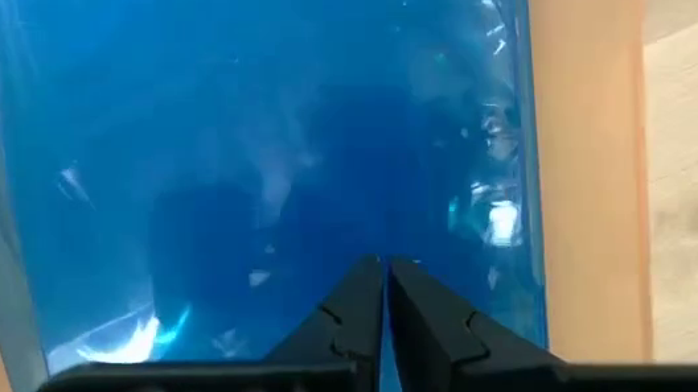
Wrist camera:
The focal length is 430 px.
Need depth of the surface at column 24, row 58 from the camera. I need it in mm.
Roughly 138 mm.
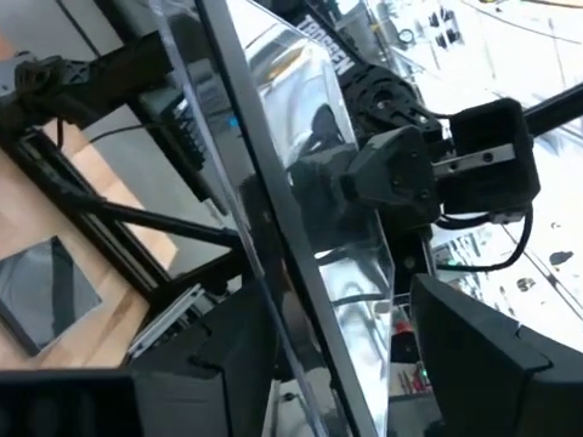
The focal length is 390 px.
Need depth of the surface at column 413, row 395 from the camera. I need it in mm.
Roughly 2742 mm.
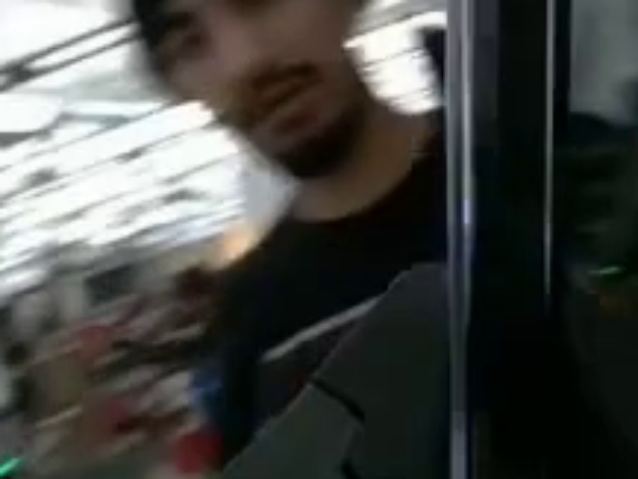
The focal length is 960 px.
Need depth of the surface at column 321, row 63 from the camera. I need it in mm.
Roughly 813 mm.
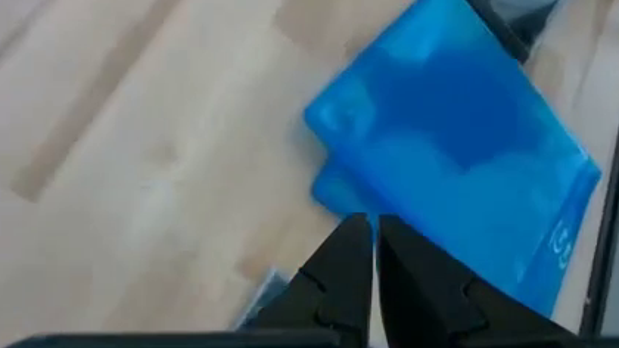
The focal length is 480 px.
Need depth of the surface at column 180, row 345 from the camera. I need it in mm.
Roughly 36 mm.
